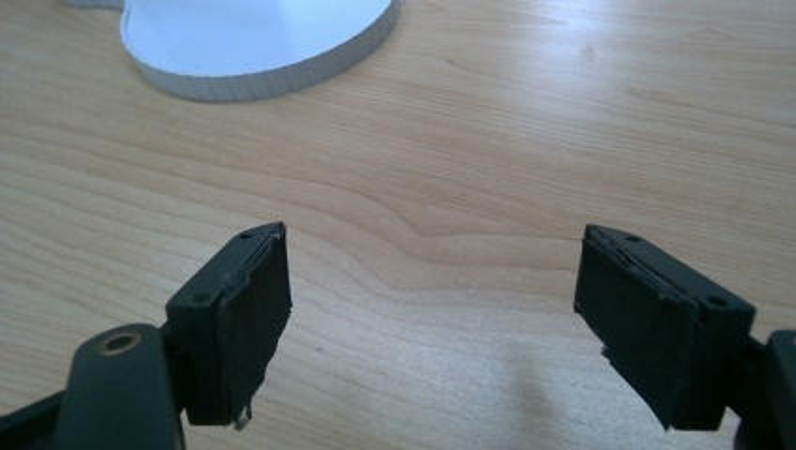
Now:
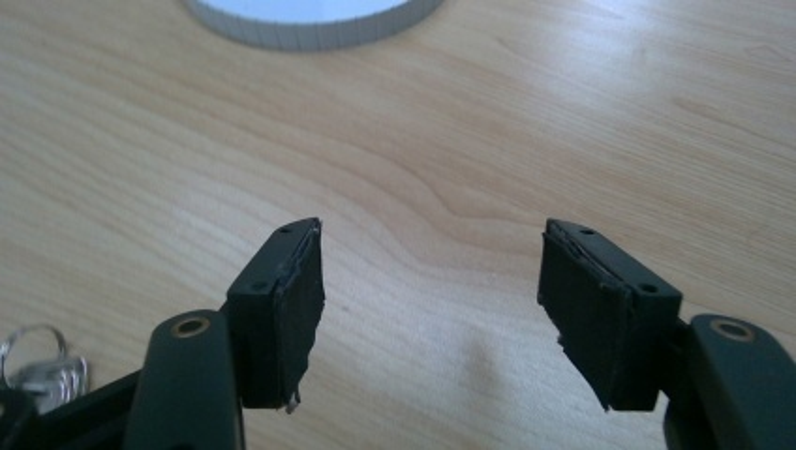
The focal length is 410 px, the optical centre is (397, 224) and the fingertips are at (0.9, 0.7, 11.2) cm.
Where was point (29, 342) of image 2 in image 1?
out of view
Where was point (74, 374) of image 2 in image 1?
out of view
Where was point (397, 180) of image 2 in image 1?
[361, 210]
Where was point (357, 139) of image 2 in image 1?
[318, 176]
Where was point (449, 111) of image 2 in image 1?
[407, 135]
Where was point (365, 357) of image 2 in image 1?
[344, 398]
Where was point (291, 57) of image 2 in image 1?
[246, 106]
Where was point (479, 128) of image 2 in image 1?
[439, 146]
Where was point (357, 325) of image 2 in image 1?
[333, 364]
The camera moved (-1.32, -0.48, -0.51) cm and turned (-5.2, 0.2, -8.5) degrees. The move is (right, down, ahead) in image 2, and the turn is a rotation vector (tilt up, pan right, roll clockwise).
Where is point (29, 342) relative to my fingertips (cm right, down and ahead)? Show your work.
Match in image 1: out of view, so can't triangulate
Depth ~ 13.8 cm
Right of the camera = (x - centre x) * depth / focal length = (29 - 397) * 13.8 / 410 = -12.4 cm
Down from the camera = (y - centre y) * depth / focal length = (342 - 224) * 13.8 / 410 = 4.0 cm
From the fingertips = (right, down, depth) - fingertips = (-12.4, 4.0, 13.8) - (0.9, 0.7, 11.2) = (-13.3, 3.3, 2.6) cm
Would closing now pinch that exact spot? no
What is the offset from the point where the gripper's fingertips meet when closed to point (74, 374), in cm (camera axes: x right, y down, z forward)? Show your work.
Match in image 1: out of view, so can't triangulate
Depth ~ 13.3 cm
Right of the camera = (x - centre x) * depth / focal length = (74 - 397) * 13.3 / 410 = -10.5 cm
Down from the camera = (y - centre y) * depth / focal length = (374 - 224) * 13.3 / 410 = 4.9 cm
From the fingertips = (right, down, depth) - fingertips = (-10.5, 4.9, 13.3) - (0.9, 0.7, 11.2) = (-11.4, 4.2, 2.1) cm
Would closing now pinch that exact spot? no
